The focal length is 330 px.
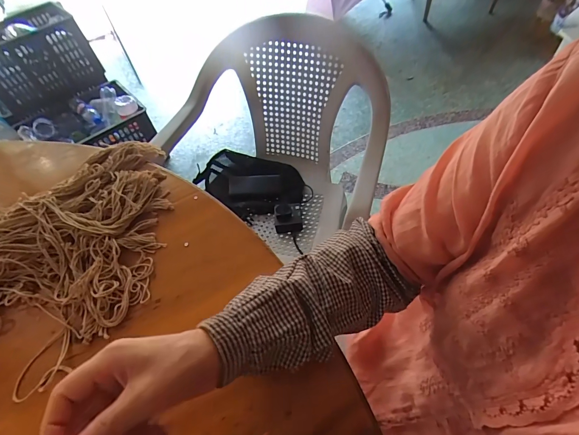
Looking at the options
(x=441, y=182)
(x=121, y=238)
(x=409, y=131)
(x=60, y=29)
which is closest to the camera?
(x=441, y=182)

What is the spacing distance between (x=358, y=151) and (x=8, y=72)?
150.2 cm

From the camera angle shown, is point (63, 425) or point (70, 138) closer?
point (63, 425)

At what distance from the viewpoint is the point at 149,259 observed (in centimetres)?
42.4

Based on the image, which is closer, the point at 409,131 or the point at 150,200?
the point at 150,200

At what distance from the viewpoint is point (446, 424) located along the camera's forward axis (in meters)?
0.369

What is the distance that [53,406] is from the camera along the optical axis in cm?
22.3

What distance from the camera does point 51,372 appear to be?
1.147 ft

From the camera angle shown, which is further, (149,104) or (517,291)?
(149,104)

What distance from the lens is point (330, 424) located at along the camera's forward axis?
0.310m

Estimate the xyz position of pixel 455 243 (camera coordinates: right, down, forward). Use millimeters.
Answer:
(151, 23, 296)

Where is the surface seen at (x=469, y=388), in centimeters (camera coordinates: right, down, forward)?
(17.0, 16.2, 30.9)

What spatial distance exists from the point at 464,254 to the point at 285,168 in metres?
0.754

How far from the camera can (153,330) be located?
1.216ft

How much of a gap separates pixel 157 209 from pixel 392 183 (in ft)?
3.907

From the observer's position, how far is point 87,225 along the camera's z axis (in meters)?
0.425

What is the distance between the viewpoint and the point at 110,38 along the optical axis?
205.1 cm

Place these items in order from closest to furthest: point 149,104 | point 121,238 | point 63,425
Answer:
point 63,425 < point 121,238 < point 149,104

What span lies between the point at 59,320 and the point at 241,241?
0.230 meters

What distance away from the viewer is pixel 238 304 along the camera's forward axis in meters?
0.289

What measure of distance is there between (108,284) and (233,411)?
0.692 ft

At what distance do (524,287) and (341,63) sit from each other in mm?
683

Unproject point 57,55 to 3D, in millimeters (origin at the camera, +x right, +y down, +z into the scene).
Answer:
(-951, -662, 1335)
